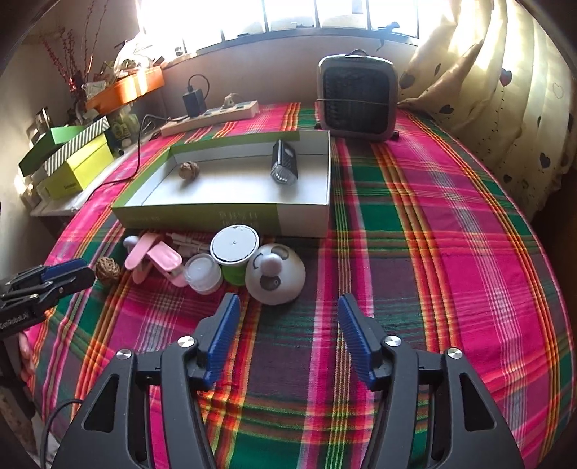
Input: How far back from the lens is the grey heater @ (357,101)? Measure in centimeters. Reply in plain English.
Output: Roughly 24.7 cm.
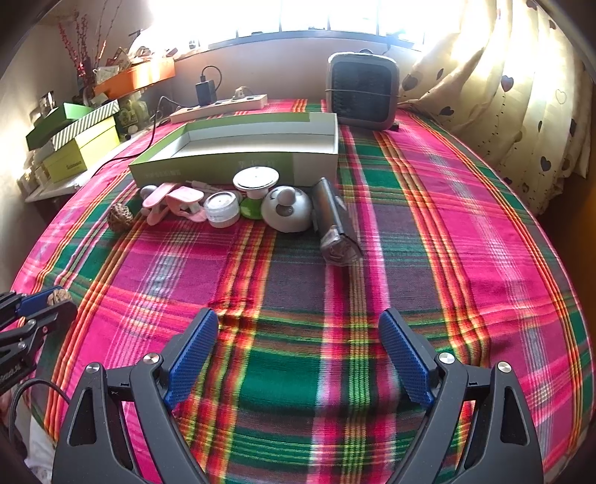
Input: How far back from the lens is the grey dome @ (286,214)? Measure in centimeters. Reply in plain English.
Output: Roughly 15.9 cm.
